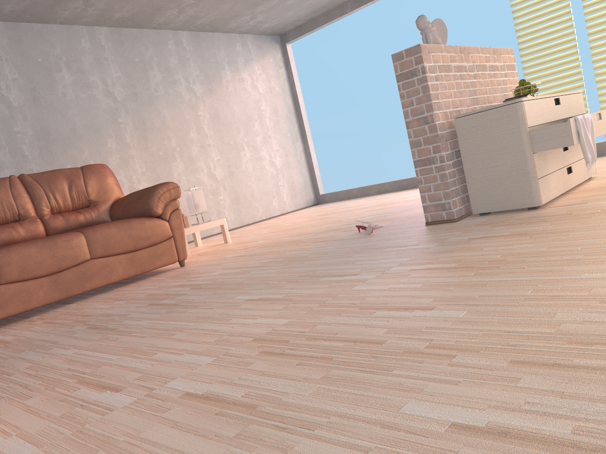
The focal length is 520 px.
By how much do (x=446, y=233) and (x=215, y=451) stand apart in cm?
208

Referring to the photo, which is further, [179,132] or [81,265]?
[179,132]

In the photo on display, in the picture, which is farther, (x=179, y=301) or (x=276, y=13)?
(x=276, y=13)

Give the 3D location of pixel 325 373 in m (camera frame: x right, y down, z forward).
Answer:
(0.05, 0.35, 1.26)

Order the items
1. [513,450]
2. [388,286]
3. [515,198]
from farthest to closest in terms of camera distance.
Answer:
[515,198]
[388,286]
[513,450]

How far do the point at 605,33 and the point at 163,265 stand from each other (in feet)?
14.7

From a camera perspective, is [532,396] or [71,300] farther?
[71,300]

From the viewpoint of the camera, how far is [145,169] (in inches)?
227

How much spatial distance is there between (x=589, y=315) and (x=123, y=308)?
7.35 feet

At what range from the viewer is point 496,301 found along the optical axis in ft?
4.92

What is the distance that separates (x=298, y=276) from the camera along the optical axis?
8.39 feet

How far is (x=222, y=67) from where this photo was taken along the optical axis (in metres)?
6.67

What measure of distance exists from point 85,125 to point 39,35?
3.05 ft

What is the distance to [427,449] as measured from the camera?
85 centimetres

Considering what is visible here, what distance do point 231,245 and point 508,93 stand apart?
8.51ft

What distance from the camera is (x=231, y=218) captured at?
654 cm

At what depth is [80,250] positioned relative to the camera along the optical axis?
3.40 m

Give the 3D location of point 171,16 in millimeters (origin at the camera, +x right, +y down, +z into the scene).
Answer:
(-1431, -2293, 5704)

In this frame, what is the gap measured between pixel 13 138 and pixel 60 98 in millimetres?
629

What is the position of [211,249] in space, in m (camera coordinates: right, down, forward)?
(-0.84, 0.20, 4.82)

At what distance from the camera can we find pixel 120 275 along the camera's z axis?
3594mm

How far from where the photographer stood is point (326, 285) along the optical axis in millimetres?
2205

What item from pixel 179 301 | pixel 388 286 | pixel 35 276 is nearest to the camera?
pixel 388 286
